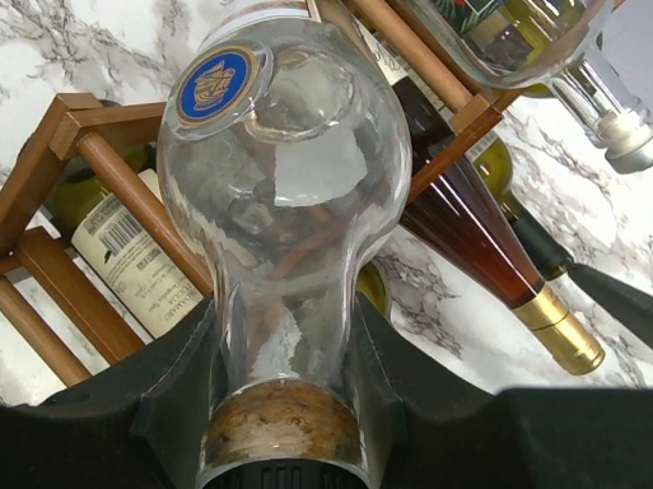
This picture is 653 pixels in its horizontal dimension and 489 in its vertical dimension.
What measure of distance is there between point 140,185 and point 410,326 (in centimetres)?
31.4

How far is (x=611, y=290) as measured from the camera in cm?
20.3

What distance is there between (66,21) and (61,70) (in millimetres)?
52

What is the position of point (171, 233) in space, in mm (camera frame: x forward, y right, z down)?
(204, -64, -4)

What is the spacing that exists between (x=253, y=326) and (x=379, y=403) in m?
0.056

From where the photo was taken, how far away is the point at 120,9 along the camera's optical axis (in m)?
0.468

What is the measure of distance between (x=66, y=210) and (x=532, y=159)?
45.6cm

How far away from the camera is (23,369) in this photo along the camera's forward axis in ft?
1.253

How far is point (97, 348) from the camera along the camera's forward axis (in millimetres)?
255

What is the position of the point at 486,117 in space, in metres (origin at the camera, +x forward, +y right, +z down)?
(0.244, 0.078, -0.062)

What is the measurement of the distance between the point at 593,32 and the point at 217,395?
0.919ft

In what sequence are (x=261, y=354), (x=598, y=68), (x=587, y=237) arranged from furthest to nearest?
1. (x=587, y=237)
2. (x=598, y=68)
3. (x=261, y=354)

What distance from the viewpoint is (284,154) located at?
0.128m

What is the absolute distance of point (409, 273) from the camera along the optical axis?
0.472m

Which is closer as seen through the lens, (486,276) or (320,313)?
(320,313)

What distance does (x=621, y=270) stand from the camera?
1.727 feet

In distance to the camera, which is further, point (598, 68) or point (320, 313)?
point (598, 68)

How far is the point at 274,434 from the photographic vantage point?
3.81 inches

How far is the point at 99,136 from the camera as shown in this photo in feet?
0.674

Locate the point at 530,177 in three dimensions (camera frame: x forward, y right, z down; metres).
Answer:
(0.528, 0.214, -0.070)

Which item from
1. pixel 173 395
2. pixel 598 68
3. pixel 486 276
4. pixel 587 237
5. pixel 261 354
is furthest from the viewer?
pixel 587 237

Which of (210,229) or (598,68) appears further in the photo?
(598,68)

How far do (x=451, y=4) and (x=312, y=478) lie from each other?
250 millimetres
